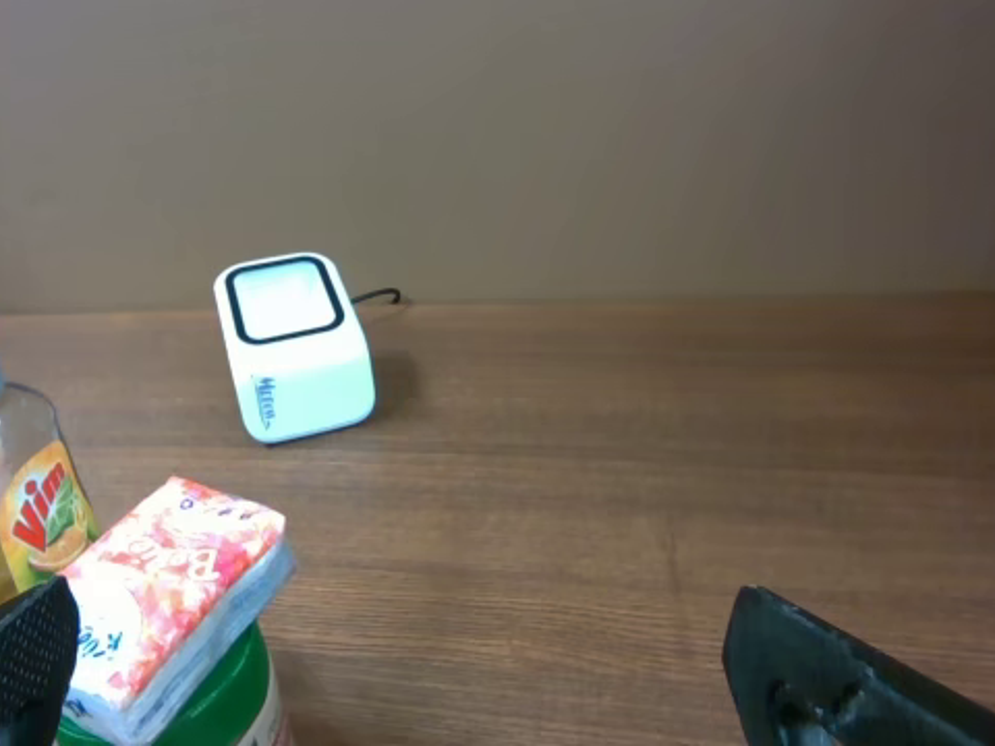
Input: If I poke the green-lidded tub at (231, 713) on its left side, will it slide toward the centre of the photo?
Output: yes
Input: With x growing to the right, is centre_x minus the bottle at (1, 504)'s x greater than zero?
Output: yes
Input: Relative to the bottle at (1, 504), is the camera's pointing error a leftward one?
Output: no
